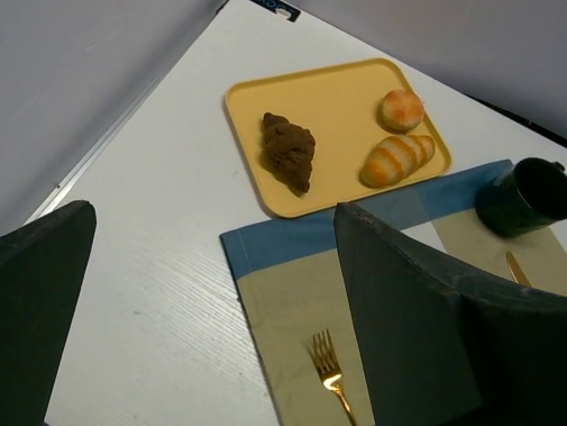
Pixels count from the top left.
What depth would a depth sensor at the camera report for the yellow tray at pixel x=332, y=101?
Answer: 0.685 m from the camera.
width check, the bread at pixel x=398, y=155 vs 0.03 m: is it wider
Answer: yes
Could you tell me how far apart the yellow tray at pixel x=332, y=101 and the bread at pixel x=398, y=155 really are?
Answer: My estimate is 0.133 m.
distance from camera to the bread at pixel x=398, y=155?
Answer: It's about 0.616 m away.
